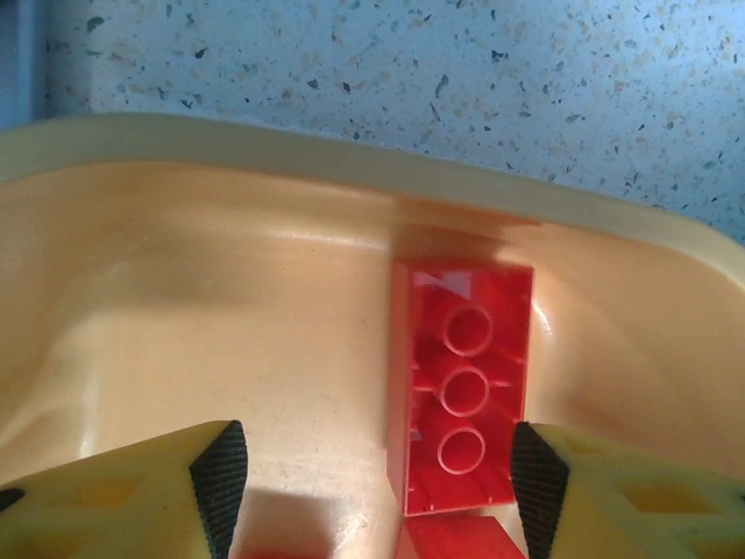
Determine whether the red lego at pixel <459, 313> is narrower than 20 mm. Answer yes or no. no
What's the range from the camera to the light orange tray at pixel <194, 267>? In mm, please. 112 mm
